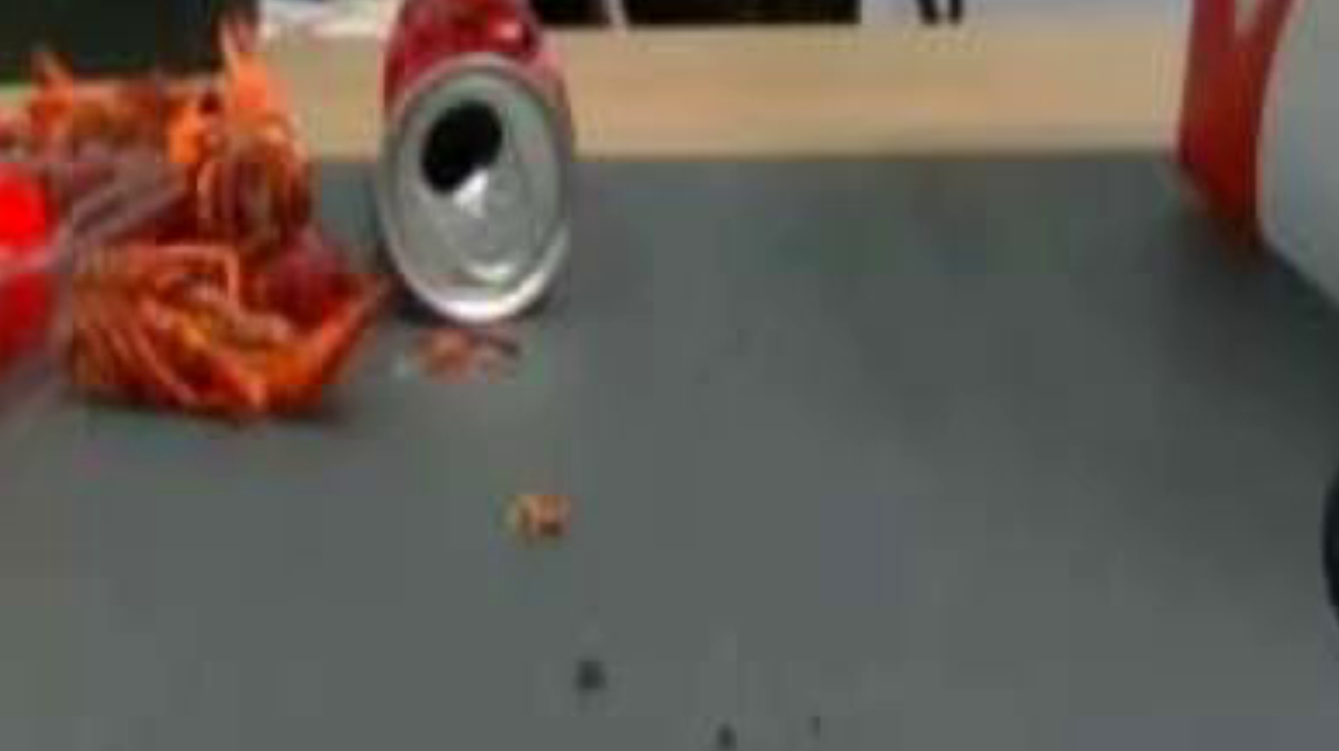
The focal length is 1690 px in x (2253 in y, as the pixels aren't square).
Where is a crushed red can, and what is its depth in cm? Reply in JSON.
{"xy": [482, 140], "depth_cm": 46.3}
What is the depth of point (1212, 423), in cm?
36.9
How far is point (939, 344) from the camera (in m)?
0.42
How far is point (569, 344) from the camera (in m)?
0.44
